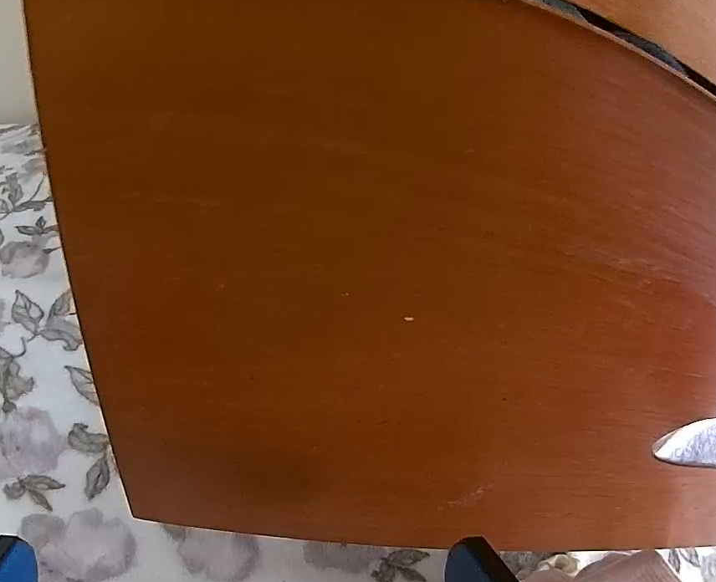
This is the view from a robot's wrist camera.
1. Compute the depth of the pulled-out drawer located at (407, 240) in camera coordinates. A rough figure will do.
8 centimetres
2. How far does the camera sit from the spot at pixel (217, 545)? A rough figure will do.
25 centimetres
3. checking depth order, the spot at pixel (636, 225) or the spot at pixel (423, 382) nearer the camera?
the spot at pixel (636, 225)
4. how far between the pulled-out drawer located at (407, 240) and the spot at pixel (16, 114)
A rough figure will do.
75 centimetres
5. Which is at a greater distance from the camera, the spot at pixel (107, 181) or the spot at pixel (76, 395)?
the spot at pixel (76, 395)
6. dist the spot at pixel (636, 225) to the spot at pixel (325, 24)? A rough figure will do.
5 centimetres
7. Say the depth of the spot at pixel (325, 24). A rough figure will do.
5 centimetres
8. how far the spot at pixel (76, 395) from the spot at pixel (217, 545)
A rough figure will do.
14 centimetres
